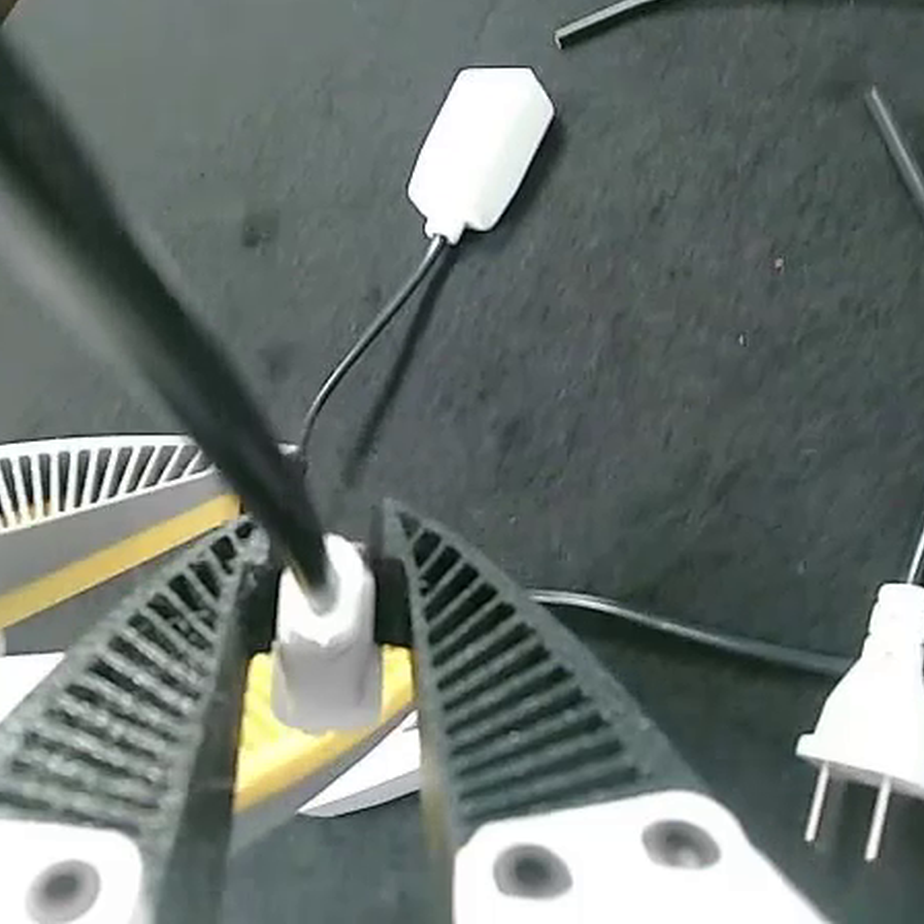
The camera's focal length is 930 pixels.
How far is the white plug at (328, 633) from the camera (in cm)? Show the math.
Real size: about 1.3 cm
Edges: (274, 636), (373, 632)
Apparent size = sqrt((373 - 274)^2 + (636 - 632)^2) = 99 px
Distance from the camera = focal length * real size / apparent size = 930 * 1.3 / 99 = 12.2 cm
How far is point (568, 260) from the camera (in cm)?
27.5
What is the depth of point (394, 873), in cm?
22.3
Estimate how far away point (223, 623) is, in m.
0.11
